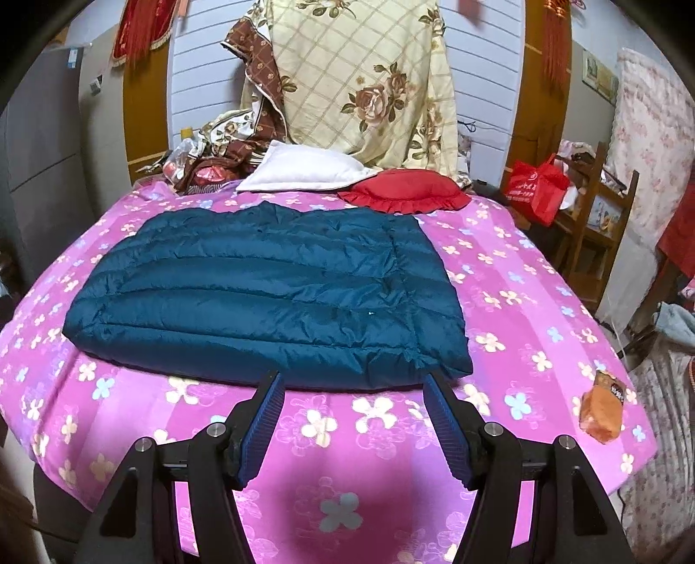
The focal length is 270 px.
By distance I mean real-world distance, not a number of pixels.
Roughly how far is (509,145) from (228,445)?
1.547 m

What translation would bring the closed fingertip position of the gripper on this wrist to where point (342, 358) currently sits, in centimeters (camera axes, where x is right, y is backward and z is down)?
(-0.8, -11.2, 0.9)

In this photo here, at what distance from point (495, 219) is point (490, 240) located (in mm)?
147

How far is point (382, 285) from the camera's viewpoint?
30.5 centimetres

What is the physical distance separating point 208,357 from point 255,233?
0.552 feet

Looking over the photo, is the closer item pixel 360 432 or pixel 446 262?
pixel 360 432

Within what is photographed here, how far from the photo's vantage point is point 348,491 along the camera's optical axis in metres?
0.192

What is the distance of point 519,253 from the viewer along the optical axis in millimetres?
586

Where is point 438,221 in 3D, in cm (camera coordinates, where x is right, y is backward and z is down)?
(23.6, -66.6, -23.4)

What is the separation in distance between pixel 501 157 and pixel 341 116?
842 millimetres

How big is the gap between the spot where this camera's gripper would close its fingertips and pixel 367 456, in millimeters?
136

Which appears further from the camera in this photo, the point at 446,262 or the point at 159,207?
the point at 159,207

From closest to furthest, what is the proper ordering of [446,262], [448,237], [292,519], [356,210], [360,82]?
[292,519], [356,210], [446,262], [448,237], [360,82]

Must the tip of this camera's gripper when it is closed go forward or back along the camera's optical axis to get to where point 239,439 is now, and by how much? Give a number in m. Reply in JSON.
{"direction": "back", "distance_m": 0.059}

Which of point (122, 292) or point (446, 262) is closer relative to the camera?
point (122, 292)

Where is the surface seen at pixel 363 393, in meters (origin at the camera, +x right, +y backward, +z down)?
(0.014, -0.273, 0.089)

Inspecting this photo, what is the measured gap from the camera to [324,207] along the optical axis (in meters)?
0.669

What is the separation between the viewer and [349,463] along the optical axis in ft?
0.699

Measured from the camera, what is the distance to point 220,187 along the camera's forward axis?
835 mm

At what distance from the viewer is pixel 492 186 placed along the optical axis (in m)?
1.160

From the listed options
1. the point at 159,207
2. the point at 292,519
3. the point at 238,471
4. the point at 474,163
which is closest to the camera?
the point at 238,471

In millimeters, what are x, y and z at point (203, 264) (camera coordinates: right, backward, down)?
(-173, -280, -51)

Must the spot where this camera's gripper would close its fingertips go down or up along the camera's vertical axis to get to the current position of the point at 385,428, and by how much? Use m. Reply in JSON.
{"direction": "down", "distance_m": 0.082}

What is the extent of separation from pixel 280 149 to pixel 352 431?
38.68 inches

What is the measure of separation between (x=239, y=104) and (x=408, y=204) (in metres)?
0.980

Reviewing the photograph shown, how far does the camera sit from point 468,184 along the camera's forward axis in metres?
0.971

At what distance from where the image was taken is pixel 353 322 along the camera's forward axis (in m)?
0.257
